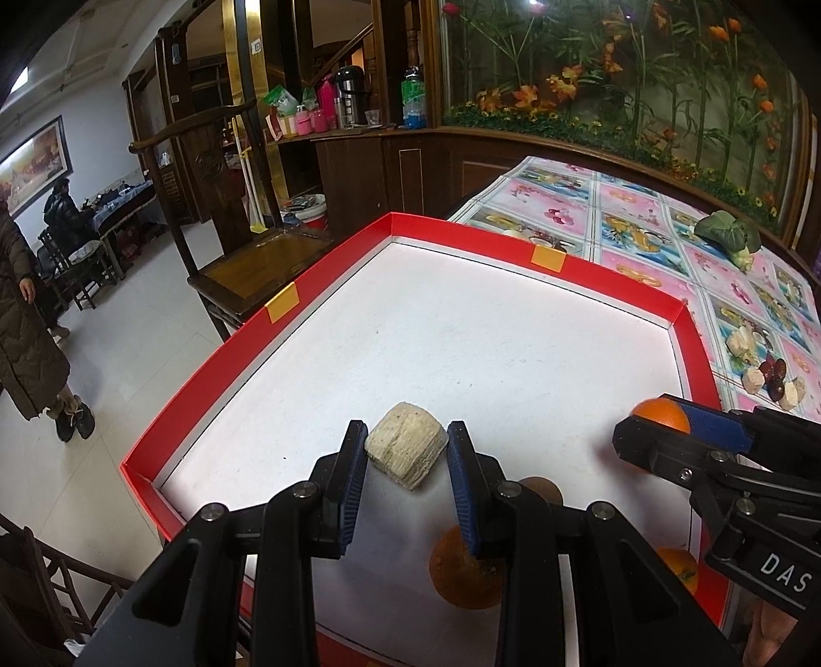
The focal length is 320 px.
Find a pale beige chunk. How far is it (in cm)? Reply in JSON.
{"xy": [406, 445], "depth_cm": 10.5}
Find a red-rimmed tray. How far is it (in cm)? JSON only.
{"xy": [329, 277], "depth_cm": 20.5}
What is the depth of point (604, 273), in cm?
20.4
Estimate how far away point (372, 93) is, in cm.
125.5
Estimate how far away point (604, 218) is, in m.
0.356
